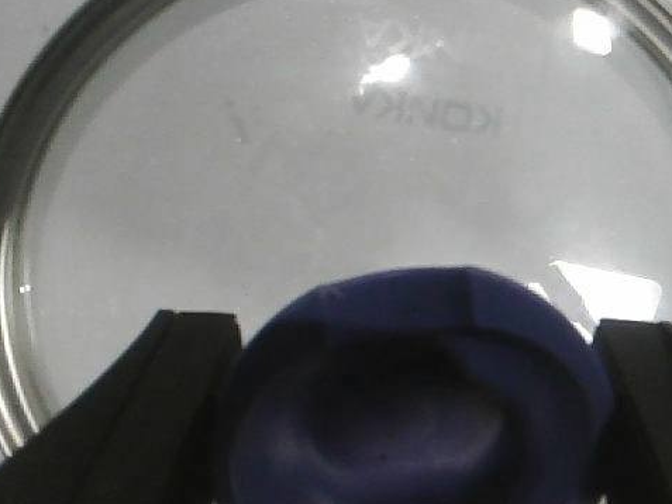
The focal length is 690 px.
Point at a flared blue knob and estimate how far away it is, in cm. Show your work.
Position in the image: (410, 424)
Opposite edges: (221, 421), (606, 421)
Size in pixels = 606 - 221 = 385 px
Physical size ≈ 5.2 cm
Depth = focal length · physical size / size in pixels = 690 · 5.2 / 385 = 9.3 cm
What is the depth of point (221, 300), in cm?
15.9
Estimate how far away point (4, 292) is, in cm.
15.1
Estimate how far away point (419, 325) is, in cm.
9.0
